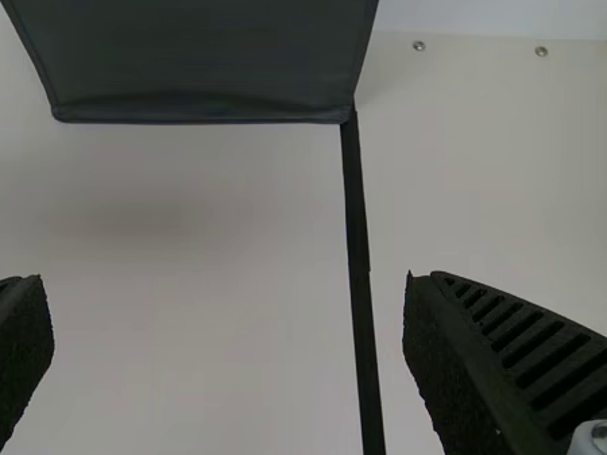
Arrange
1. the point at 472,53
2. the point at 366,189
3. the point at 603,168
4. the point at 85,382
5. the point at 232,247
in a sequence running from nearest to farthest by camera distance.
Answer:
the point at 85,382 → the point at 232,247 → the point at 366,189 → the point at 603,168 → the point at 472,53

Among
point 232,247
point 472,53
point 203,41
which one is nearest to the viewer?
point 203,41

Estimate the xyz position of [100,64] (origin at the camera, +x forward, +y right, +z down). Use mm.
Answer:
(455, -177, -142)

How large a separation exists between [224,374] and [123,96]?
0.901ft

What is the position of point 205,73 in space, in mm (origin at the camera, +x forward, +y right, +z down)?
(469, -87, -135)

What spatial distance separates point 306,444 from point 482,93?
40.7cm

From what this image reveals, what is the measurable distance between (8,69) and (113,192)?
0.195 metres

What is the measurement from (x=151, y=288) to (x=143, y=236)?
1.98 inches

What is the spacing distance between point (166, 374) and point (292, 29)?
295 mm

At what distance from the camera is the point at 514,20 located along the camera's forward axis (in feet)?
2.015

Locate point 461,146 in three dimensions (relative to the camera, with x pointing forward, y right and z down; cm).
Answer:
(55.1, 15.9, -8.1)

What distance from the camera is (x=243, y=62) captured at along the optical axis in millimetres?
461

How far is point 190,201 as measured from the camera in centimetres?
48.8

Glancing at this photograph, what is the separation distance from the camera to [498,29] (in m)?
0.625

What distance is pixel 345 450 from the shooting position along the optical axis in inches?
15.83

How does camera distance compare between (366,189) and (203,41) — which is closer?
(203,41)

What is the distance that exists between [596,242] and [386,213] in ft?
0.658

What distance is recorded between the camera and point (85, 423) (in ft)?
1.274

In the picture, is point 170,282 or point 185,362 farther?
point 170,282

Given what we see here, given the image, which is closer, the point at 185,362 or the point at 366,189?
the point at 185,362

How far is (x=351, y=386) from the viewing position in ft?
1.396

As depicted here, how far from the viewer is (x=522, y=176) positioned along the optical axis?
0.542m

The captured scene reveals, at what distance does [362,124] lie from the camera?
0.551 m
